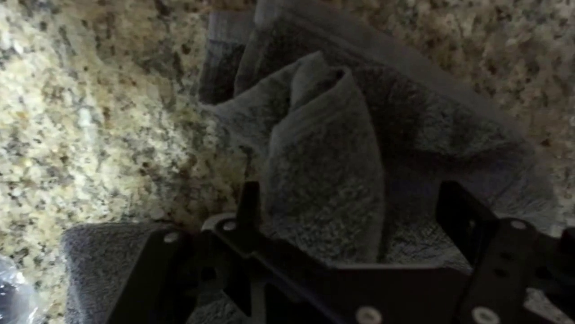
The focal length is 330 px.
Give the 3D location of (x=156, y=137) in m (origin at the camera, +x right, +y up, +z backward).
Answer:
(-0.083, 0.016, -0.207)

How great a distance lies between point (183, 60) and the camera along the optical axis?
7.56 inches

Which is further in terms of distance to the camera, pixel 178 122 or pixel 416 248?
pixel 178 122

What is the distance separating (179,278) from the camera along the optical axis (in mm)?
98

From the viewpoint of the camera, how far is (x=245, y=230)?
0.114 metres

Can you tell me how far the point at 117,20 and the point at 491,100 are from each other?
0.224 metres

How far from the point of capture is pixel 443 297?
0.281ft

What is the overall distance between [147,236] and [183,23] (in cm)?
12.5

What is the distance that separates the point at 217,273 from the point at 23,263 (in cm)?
20.7

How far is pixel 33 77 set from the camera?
19.4 cm

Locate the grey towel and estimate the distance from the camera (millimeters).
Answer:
(323, 167), 140 millimeters

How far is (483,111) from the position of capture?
0.576 ft

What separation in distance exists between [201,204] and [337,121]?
0.125 m

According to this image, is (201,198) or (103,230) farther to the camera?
(201,198)

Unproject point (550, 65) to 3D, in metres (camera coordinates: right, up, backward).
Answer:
(0.155, 0.058, -0.196)

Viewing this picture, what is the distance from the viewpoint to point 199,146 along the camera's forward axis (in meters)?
0.209

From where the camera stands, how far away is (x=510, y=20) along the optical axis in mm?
187

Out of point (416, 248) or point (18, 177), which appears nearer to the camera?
point (416, 248)
